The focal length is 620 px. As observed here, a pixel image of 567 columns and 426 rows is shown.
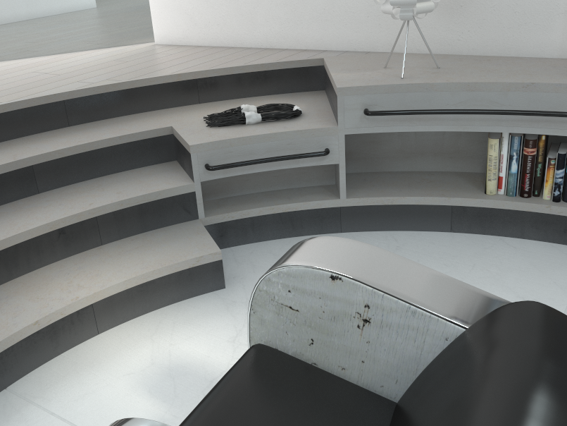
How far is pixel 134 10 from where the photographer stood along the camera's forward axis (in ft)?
21.2

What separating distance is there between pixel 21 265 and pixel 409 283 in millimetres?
1669

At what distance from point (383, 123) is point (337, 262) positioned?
4.93 ft

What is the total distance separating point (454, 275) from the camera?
101 inches

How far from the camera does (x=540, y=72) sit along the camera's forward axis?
2667 mm

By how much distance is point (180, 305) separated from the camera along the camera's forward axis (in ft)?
8.08

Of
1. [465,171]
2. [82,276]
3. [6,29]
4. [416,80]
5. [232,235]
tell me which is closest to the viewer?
[82,276]

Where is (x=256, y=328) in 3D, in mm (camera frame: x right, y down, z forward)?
(-67, 277, 1505)

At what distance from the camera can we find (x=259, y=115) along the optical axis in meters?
2.87

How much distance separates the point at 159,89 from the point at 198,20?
93cm

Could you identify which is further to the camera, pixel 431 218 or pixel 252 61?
pixel 252 61

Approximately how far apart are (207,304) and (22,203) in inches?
36.4

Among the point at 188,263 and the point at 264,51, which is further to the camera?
the point at 264,51

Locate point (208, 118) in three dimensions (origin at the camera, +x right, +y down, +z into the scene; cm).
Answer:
(-36, -45, 294)

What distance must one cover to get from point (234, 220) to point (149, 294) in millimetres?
606

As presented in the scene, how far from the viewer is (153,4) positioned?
13.3ft

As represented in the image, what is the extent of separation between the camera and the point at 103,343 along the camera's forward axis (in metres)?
2.26

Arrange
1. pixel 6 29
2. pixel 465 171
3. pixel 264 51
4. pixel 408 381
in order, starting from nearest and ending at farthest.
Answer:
pixel 408 381 → pixel 465 171 → pixel 264 51 → pixel 6 29

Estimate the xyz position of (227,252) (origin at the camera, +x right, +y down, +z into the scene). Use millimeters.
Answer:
(-259, 179, 2856)

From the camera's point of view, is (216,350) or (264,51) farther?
(264,51)

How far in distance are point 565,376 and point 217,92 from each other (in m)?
2.64

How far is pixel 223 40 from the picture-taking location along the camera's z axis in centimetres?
387

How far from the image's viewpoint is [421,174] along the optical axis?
3.11 m
